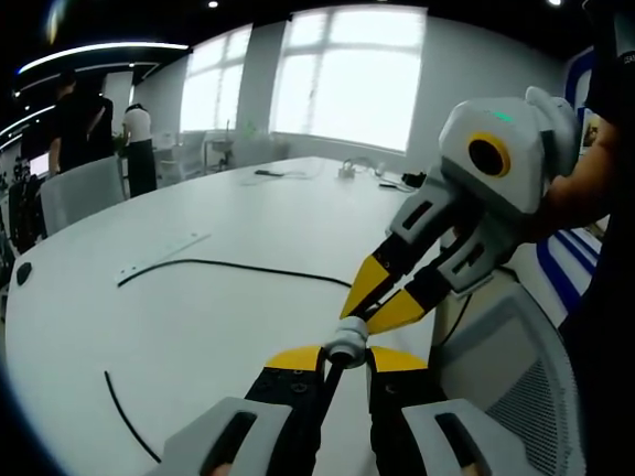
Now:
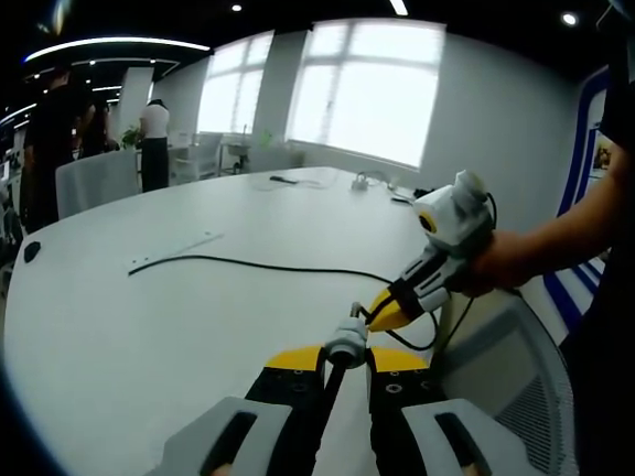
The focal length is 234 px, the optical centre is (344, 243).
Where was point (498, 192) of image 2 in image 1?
hidden
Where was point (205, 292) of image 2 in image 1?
[195, 297]
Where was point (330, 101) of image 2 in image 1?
[312, 91]
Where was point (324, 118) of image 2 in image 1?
[307, 108]
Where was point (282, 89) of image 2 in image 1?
[263, 82]
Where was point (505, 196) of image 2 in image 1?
hidden
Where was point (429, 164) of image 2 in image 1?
[415, 148]
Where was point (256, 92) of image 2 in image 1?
[237, 86]
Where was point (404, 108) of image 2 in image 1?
[387, 93]
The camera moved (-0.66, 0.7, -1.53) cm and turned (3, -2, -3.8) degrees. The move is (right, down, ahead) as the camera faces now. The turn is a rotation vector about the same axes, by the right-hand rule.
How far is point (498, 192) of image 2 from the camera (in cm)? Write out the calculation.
Same point in image 1: hidden, so can't triangulate
Estimated depth ≈ 191.1 cm
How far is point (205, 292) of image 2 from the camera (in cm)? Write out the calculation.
Same point in image 1: (195, 297)
Lens distortion: too large to triangulate
Estimated depth ≈ 37.1 cm
